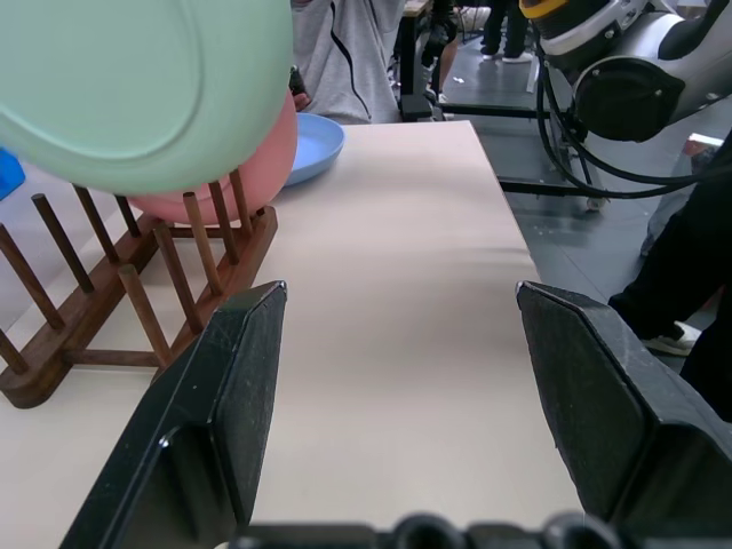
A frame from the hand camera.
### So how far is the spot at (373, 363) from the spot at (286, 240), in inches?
About 6.5 in

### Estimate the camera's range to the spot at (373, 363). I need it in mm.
About 287 mm

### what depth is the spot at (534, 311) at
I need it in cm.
About 9.7 cm

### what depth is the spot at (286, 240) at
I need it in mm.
About 405 mm

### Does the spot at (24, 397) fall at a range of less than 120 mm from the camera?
No

